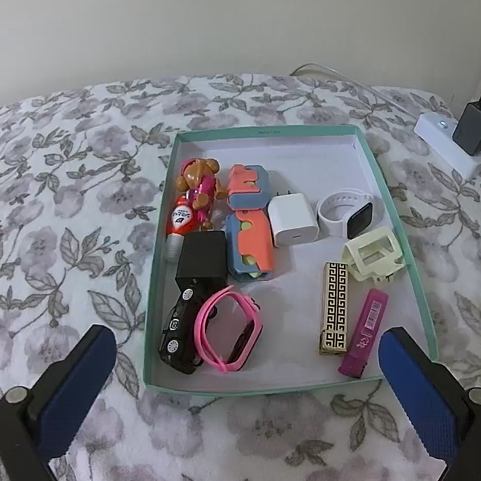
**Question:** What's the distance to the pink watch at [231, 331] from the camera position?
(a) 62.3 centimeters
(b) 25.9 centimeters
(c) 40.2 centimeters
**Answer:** b

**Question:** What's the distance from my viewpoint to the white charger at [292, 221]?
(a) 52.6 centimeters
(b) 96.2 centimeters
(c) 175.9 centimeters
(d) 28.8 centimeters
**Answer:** d

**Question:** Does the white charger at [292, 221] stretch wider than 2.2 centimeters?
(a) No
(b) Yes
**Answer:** b

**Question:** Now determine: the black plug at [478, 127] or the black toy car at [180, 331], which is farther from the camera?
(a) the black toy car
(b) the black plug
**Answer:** b

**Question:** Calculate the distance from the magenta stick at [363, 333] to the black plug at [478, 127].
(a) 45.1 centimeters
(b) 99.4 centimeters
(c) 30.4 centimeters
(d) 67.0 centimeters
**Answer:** c

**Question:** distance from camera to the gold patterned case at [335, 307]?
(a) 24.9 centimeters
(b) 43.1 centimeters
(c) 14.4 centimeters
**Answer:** a

